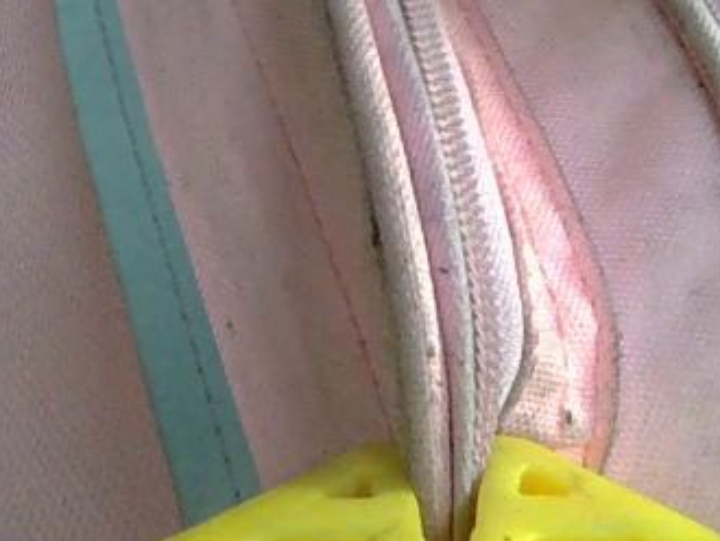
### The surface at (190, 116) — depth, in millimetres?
135 mm.

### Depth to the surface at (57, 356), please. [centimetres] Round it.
14 cm.

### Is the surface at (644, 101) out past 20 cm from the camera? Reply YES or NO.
NO.

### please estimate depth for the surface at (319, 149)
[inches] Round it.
5 in.

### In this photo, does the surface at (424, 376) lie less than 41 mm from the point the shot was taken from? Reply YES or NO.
NO.

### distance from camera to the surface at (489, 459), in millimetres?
87 mm.

